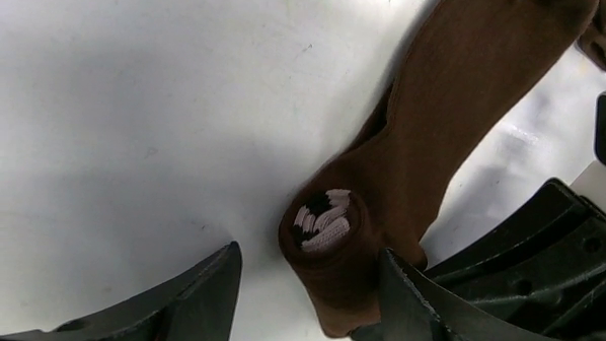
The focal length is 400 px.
(1) A sideways reach starts at the dark brown sock at 476,83 and ends at the tube at 329,256. Which image direction is that, left or right?
Solution: left
(2) Should I advise someone starting from the dark brown sock at 476,83 to search to the right in the image for the tube at 329,256?
Solution: no
